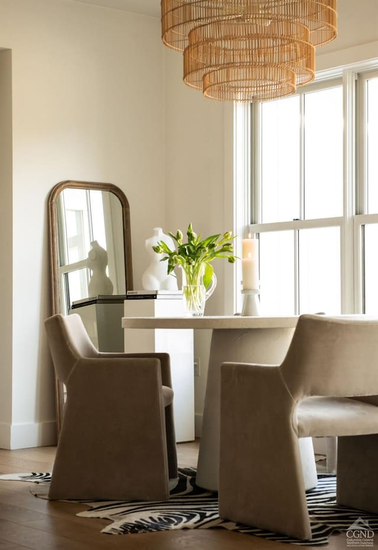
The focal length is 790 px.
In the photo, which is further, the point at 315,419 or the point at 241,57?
the point at 241,57

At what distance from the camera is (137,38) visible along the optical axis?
591cm

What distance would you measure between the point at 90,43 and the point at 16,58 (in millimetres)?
624

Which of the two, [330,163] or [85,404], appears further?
[330,163]

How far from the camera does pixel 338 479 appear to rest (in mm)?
3303

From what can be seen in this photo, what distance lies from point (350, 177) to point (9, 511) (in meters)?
2.75

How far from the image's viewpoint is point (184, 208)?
19.2ft

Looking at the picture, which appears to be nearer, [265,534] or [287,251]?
[265,534]

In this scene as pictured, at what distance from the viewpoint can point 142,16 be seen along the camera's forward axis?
593 cm

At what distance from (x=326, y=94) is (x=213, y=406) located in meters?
2.33

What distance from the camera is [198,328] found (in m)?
3.20

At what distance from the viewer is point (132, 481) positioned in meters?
3.38

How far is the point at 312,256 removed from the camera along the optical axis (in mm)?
5043

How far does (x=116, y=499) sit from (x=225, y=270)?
7.87 feet

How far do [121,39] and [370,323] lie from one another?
3758 mm

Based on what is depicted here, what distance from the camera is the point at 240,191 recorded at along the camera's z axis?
5.45m

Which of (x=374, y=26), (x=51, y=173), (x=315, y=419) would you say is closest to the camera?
(x=315, y=419)

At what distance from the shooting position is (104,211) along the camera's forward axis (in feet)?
18.6

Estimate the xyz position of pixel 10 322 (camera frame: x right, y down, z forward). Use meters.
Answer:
(-1.18, 0.31, 5.20)

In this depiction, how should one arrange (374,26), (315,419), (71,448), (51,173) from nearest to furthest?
(315,419), (71,448), (374,26), (51,173)

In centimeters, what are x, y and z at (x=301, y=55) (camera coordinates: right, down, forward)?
(52, -101, 362)

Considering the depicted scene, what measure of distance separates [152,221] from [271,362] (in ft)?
8.54

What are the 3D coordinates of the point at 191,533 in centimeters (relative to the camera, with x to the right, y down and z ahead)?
(1, 95, 288)
